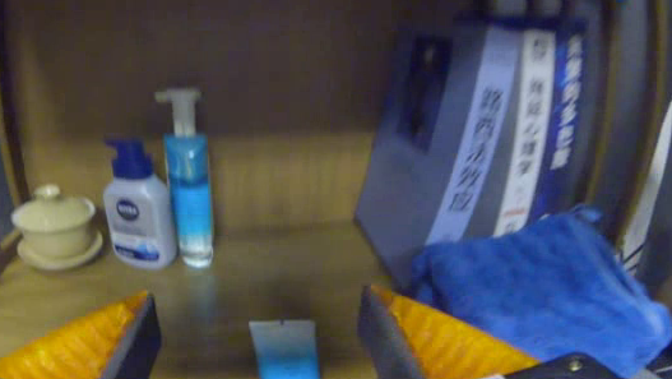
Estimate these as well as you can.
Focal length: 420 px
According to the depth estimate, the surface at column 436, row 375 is 9.8 centimetres from the camera.
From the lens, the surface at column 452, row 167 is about 31.8 centimetres away.
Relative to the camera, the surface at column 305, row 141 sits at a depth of 44.7 centimetres.
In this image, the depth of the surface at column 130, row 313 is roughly 12.4 centimetres.
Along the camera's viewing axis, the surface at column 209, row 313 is 32.3 centimetres out.
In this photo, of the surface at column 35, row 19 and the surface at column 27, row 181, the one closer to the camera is the surface at column 35, row 19.
